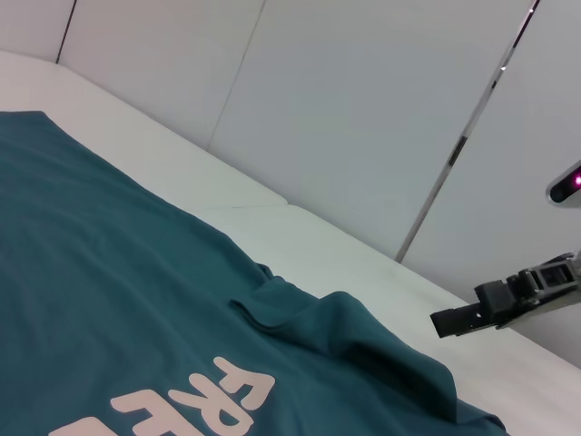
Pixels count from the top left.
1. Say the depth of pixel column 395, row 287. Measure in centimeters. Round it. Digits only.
71
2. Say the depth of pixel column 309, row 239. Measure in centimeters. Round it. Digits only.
74
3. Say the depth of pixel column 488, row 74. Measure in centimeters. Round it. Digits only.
76
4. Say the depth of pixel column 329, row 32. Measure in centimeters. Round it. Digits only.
85
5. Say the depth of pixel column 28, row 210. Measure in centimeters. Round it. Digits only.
46
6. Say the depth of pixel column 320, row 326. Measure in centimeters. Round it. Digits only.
46
